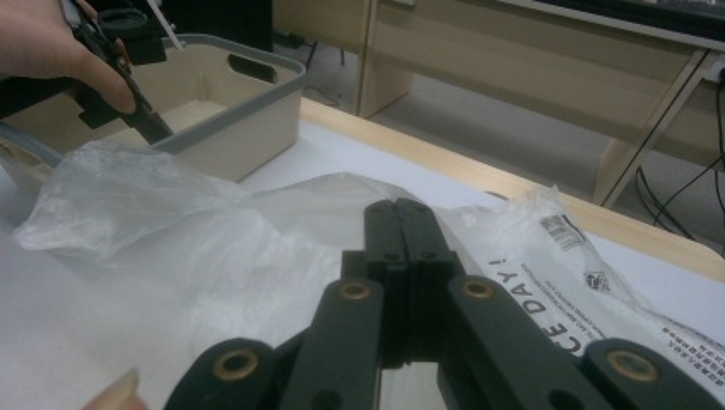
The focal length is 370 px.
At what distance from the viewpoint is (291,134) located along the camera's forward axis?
440mm

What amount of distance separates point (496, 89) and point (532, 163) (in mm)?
546

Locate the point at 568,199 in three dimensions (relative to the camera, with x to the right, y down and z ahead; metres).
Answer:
(0.263, -0.008, 0.472)

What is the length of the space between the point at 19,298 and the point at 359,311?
0.321m

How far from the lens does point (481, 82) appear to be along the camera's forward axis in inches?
61.66

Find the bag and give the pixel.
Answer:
[212,248]

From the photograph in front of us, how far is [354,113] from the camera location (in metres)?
1.969

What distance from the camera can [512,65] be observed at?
4.809 feet

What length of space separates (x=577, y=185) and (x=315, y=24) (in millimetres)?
1497

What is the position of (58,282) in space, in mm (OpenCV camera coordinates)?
(-228, 59, 278)

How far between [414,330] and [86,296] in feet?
0.952

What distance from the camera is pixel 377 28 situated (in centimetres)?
166.7

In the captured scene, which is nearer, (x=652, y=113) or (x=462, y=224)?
(x=462, y=224)

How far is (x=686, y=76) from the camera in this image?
1200 millimetres

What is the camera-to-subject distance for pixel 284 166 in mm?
425

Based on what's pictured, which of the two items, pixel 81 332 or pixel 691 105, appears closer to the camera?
pixel 81 332

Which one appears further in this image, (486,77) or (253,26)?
(486,77)

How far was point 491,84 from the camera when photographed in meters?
1.550
